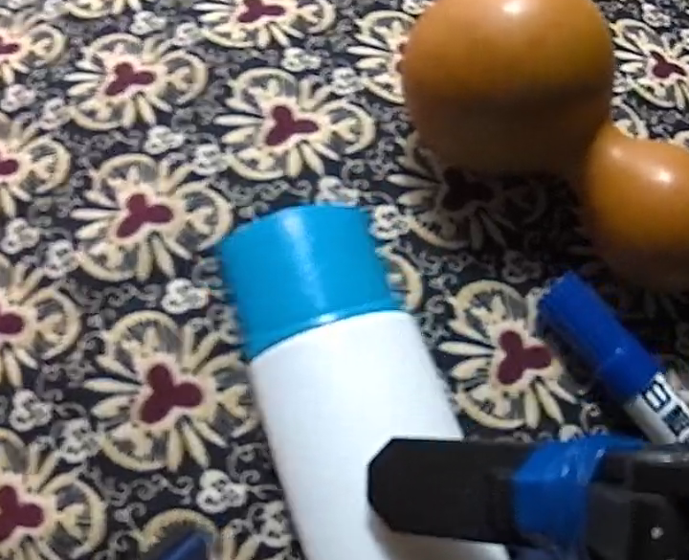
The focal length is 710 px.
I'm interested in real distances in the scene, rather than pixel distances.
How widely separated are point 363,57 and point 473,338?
9.6 cm

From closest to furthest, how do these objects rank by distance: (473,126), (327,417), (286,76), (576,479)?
(576,479) < (327,417) < (473,126) < (286,76)

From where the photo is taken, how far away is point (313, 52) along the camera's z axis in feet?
0.703

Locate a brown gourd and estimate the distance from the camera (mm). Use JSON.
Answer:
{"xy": [551, 113], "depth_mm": 163}

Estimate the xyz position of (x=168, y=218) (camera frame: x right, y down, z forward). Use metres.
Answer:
(-0.047, -0.017, 0.186)

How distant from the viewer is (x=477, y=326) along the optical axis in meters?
0.180

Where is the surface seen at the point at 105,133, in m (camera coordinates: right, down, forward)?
(-0.070, -0.044, 0.198)

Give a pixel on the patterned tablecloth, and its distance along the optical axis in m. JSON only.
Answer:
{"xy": [72, 17], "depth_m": 0.218}

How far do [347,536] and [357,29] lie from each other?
0.157 metres

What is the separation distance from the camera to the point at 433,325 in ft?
0.587

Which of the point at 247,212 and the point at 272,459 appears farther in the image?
the point at 247,212

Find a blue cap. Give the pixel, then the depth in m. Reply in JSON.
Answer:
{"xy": [312, 279], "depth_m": 0.157}

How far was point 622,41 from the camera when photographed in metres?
0.228

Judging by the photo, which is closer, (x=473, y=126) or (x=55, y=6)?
(x=473, y=126)

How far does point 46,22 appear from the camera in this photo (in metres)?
0.217

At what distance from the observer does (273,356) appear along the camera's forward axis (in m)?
0.155

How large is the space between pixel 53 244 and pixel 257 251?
6.2 centimetres

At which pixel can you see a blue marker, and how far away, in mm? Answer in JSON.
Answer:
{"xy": [618, 362], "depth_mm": 166}

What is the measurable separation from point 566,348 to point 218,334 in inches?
3.53

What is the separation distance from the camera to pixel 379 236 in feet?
0.619

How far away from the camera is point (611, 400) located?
6.79 inches
